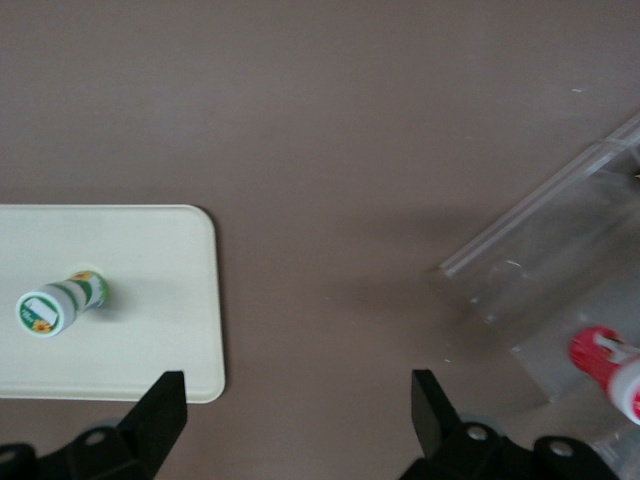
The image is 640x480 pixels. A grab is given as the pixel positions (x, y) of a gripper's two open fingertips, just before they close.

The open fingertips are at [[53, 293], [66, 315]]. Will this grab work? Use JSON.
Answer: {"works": false, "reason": "too_narrow"}

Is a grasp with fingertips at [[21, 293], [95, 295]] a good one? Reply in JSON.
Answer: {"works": true}

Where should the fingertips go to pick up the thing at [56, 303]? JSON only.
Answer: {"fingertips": [[41, 276], [78, 331]]}

